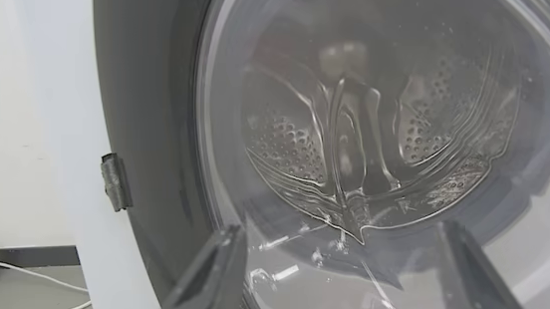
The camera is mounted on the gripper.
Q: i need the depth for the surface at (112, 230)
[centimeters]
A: ~47.1 centimeters
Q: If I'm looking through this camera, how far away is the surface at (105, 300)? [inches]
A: ~19.8 inches
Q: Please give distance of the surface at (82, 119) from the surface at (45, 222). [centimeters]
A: ~81.0 centimeters
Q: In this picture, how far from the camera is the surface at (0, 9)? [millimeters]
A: ~978 millimeters
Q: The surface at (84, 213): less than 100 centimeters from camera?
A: yes
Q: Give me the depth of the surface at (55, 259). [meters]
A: ~1.179 meters
